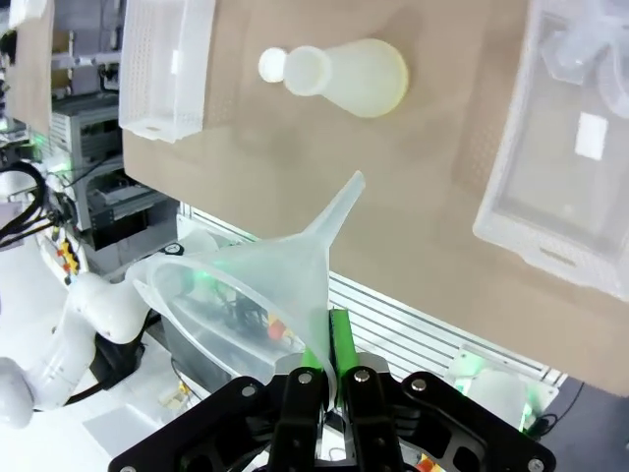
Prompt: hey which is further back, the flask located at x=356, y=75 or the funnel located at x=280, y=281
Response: Seen from the camera, of the flask located at x=356, y=75 and the funnel located at x=280, y=281 the further one is the flask.

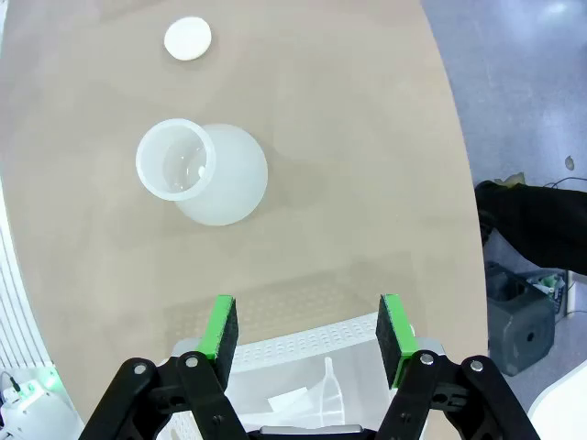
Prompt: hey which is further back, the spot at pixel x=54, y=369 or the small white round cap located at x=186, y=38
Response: Seen from the camera, of the spot at pixel x=54, y=369 and the small white round cap located at x=186, y=38 the further one is the spot at pixel x=54, y=369.

